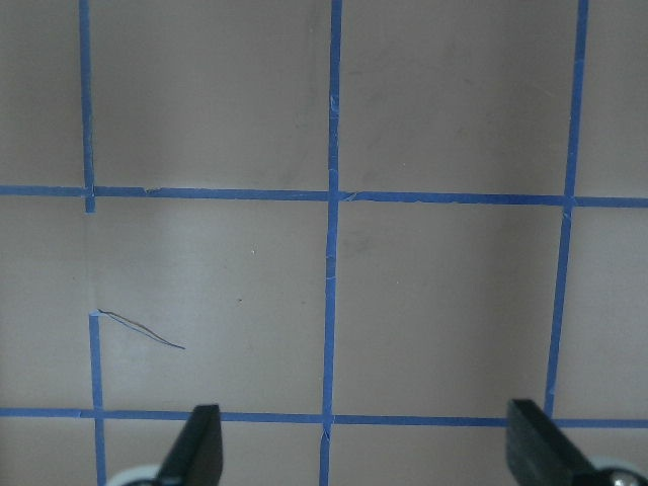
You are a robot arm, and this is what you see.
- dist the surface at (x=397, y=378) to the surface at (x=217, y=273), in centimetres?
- 22 centimetres
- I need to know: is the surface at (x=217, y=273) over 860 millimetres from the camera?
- no
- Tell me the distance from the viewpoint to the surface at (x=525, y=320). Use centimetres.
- 49 centimetres
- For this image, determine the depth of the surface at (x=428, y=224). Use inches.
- 19 inches
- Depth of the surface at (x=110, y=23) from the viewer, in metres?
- 0.45 metres
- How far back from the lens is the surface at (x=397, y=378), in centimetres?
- 50 centimetres
